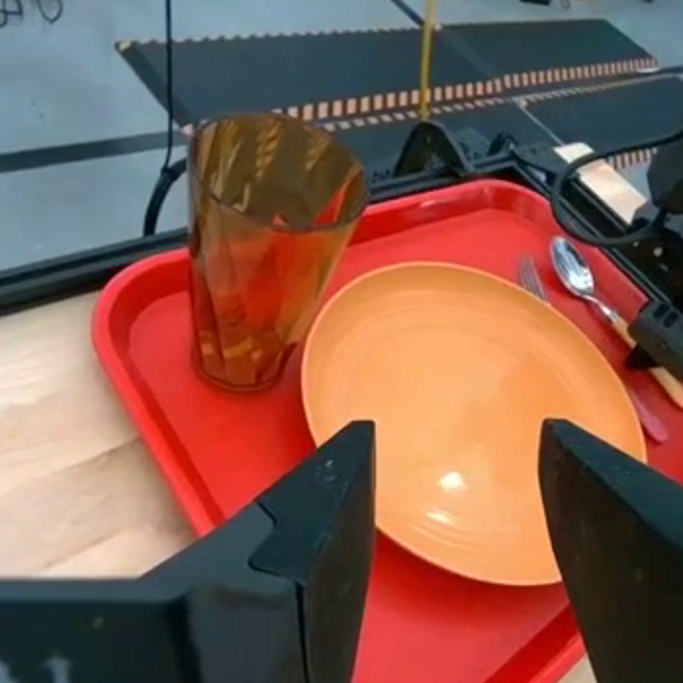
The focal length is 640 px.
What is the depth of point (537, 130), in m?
2.483
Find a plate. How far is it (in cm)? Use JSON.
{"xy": [445, 357], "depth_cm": 47.5}
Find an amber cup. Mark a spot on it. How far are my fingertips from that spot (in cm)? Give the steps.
Where the fingertips would meet: at (459, 456), depth ≈ 11.0 cm
Amber cup: at (280, 194), depth ≈ 35.4 cm
Forward = object depth - fingertip depth = 35.4 - 11.0 = 24.4 cm
Right of the fingertips ≈ -7.7 cm
Down from the fingertips ≈ -10.4 cm
Total distance = sqrt(forward^2 + right^2 + down^2) = sqrt(24.4^2 + (-7.7)^2 + (-10.4)^2) = 27.6 cm
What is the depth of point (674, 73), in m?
3.370
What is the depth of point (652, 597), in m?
0.068
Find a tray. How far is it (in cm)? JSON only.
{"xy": [458, 635], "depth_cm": 35.5}
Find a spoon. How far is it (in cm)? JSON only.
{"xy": [576, 274], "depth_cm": 58.8}
